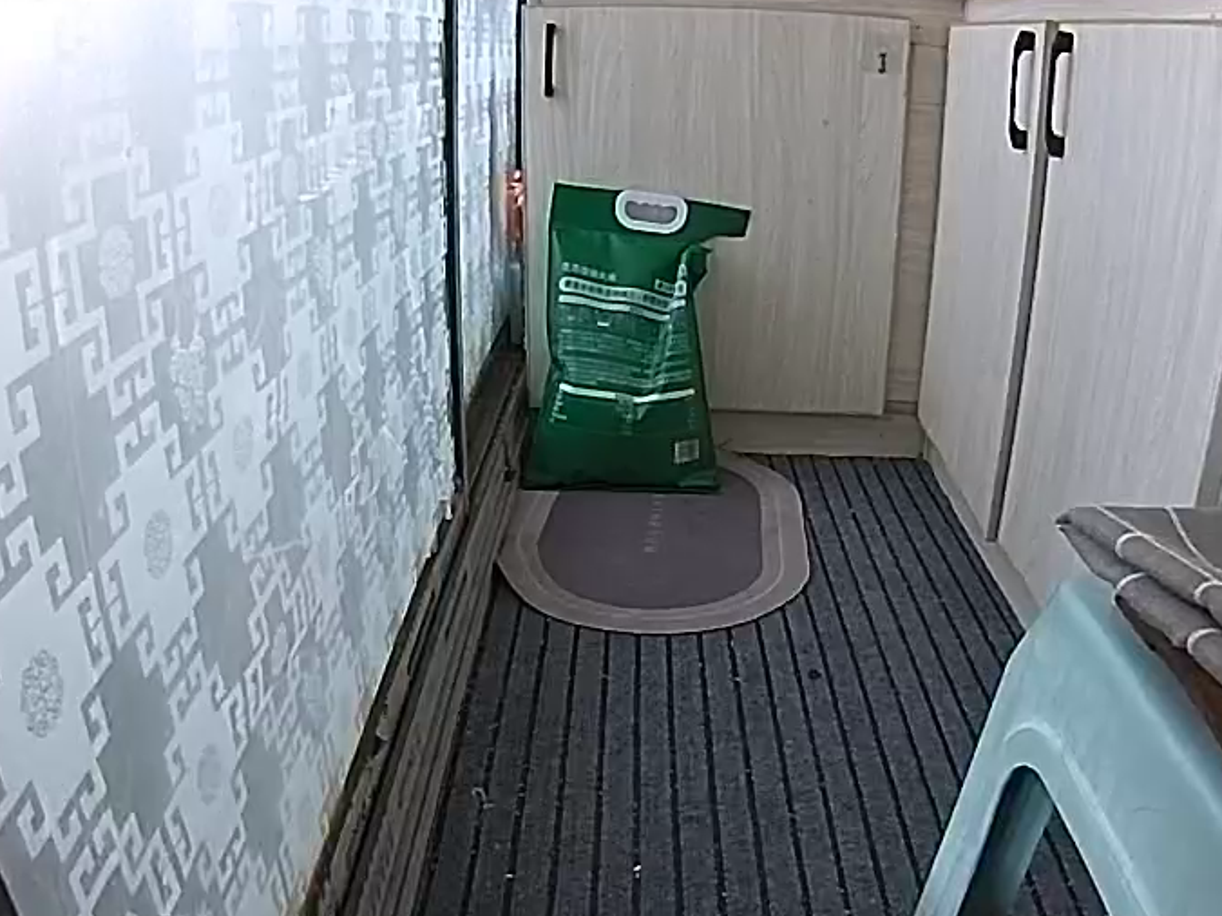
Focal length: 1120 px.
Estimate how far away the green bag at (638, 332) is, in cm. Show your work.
Physical size ≈ 40.9 cm
Edges: (624, 485), (652, 193)
Size in the image = √((652 - 624)² + (485 - 193)²) = 293 px
Depth = focal length · physical size / size in the image = 1120 · 40.9 / 293 = 156.3 cm
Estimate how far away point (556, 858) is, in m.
0.877
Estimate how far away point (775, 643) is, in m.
1.178
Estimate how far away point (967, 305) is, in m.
1.335
